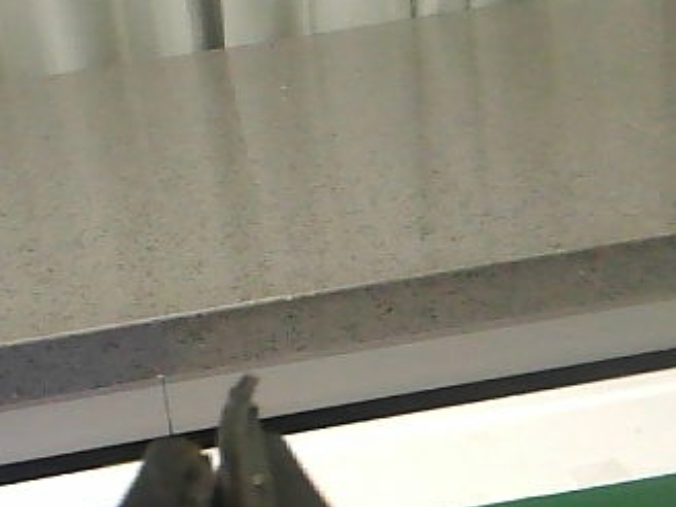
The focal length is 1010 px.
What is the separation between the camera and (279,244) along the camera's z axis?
65.8 cm

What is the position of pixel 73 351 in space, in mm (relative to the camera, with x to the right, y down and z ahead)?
(-153, 57, 571)

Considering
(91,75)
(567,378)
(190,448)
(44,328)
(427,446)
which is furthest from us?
(91,75)

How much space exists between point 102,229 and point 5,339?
15.5cm

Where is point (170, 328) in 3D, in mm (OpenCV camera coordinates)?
(-97, 44, 579)

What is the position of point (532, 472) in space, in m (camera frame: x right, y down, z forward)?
(0.108, 0.123, 0.583)

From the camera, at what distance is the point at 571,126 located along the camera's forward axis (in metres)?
0.80

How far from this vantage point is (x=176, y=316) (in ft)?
1.89

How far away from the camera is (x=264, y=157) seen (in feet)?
2.68

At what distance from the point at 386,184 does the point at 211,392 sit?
21.8 centimetres

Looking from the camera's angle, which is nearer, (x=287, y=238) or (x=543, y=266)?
(x=543, y=266)

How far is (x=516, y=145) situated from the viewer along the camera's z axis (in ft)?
2.55

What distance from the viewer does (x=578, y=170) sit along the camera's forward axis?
0.72m

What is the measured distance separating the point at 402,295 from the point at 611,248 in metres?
0.12

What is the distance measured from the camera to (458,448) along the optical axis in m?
0.61

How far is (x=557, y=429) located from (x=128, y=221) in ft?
1.06

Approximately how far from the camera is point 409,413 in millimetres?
647

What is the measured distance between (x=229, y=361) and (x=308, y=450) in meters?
0.07

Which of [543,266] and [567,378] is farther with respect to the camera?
[567,378]

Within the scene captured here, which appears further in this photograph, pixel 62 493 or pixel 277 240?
pixel 277 240

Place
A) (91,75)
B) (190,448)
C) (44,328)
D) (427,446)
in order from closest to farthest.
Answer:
(190,448)
(44,328)
(427,446)
(91,75)

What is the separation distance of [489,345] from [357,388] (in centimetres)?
8.5

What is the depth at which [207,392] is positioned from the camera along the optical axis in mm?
607
